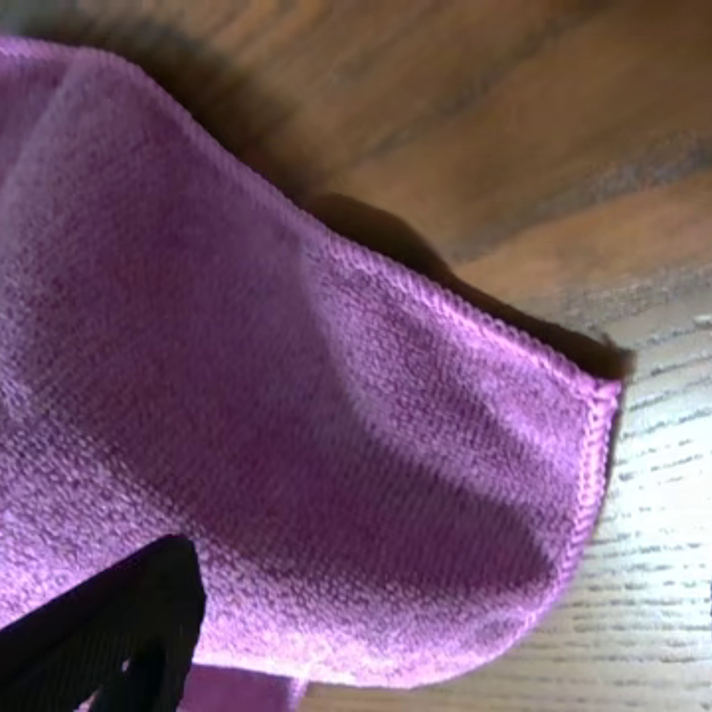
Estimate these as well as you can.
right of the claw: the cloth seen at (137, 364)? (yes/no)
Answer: no
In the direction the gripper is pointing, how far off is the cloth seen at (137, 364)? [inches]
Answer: about 1.5in
